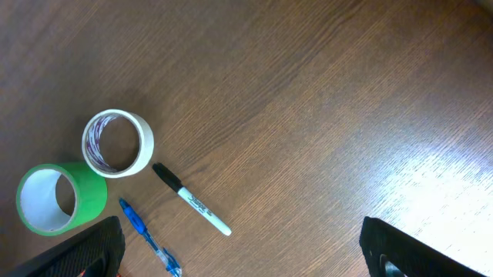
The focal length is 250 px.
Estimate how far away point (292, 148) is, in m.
0.320
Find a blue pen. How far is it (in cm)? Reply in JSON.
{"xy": [139, 227], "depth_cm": 33.4}
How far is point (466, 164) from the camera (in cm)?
29.5
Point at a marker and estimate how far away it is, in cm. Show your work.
Pixel: (168, 177)
Edges: (154, 164), (230, 233)
Size in pixels = √((230 − 154)² + (233 − 164)²) = 103 px
Real size ≈ 13.8 cm
Depth = focal length × real size ÷ size in pixels = 250 × 13.8 ÷ 103 = 33.5 cm
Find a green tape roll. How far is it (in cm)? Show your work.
Pixel: (43, 216)
Edges: (59, 164), (63, 231)
Size in pixels = √((63 − 59)² + (231 − 164)²) = 67 px
Real size ≈ 8.3 cm
Depth = focal length × real size ÷ size in pixels = 250 × 8.3 ÷ 67 = 31.0 cm
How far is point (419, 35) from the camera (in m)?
0.305
